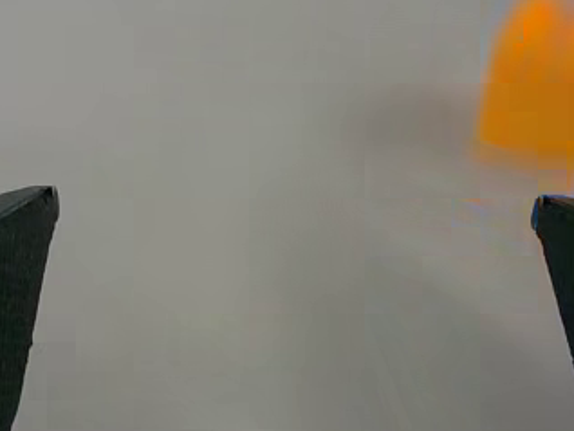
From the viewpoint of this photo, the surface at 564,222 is 9.8 centimeters away.
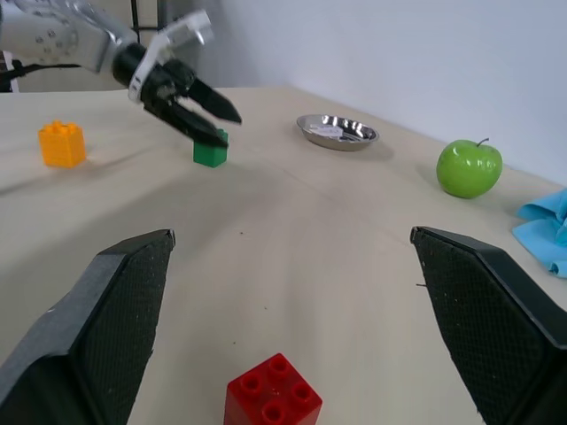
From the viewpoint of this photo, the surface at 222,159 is 44.3 centimeters away.
